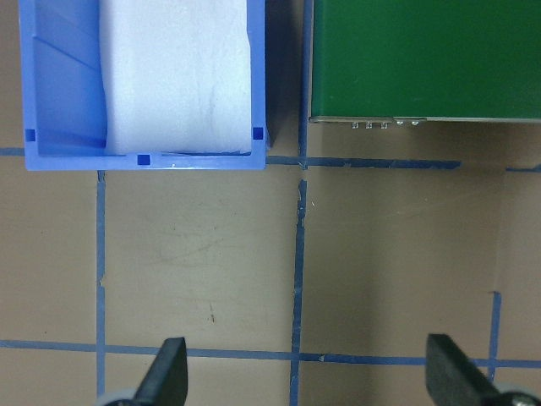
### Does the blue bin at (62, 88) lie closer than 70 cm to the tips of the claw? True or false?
true

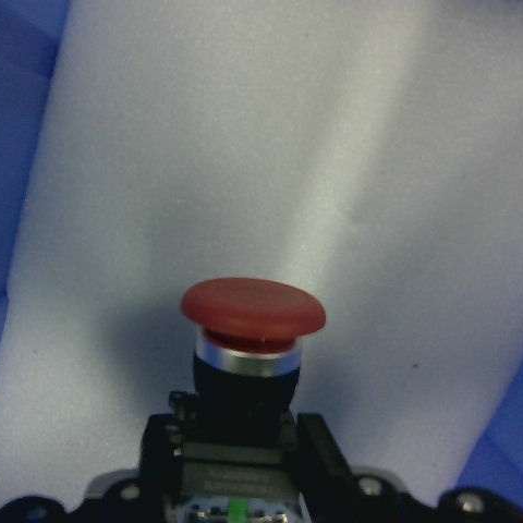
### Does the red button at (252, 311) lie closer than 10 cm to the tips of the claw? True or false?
true

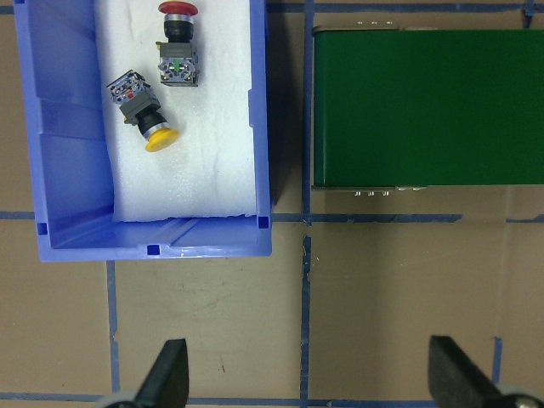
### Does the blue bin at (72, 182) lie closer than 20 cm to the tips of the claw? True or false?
false

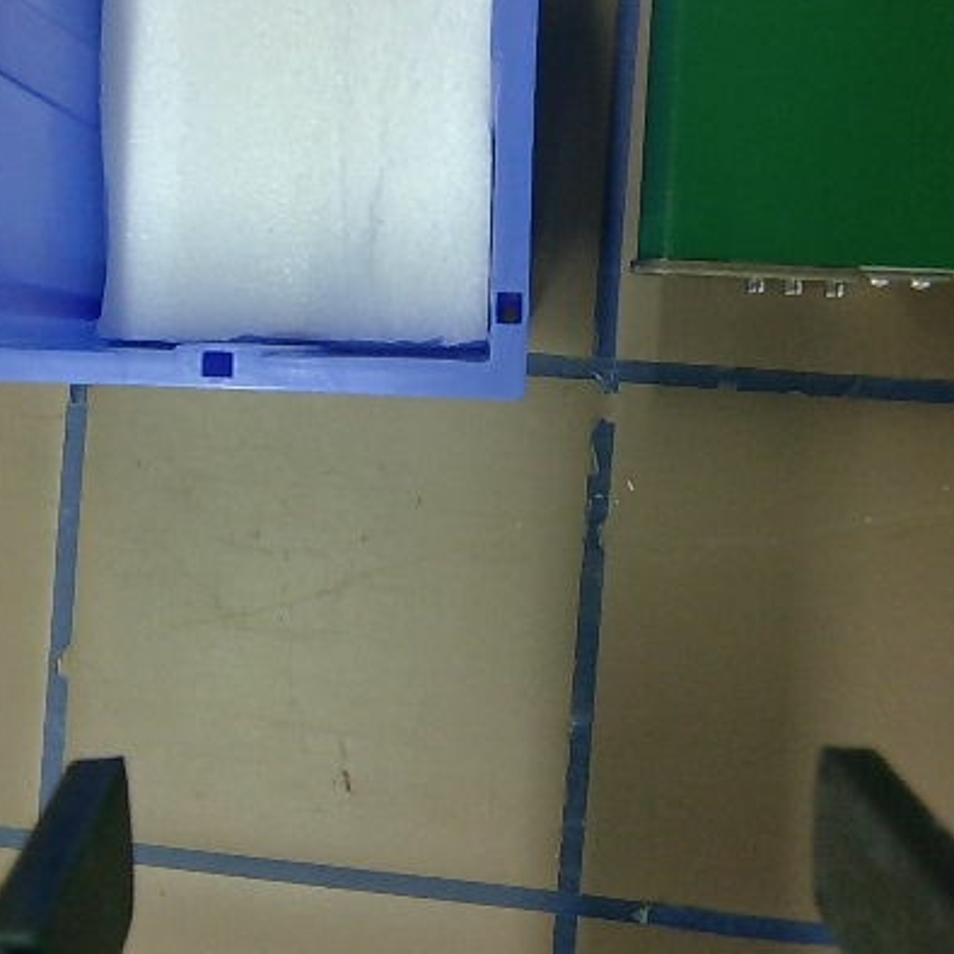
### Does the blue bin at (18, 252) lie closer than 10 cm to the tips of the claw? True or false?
false

